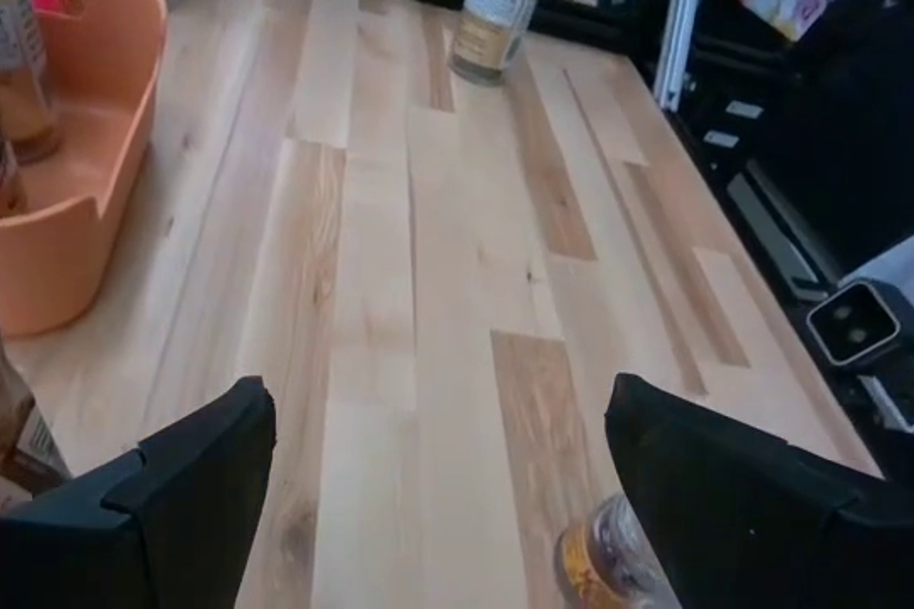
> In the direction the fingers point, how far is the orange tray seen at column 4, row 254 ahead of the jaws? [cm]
8.7
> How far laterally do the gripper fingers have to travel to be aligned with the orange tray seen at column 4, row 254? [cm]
left by 14.4
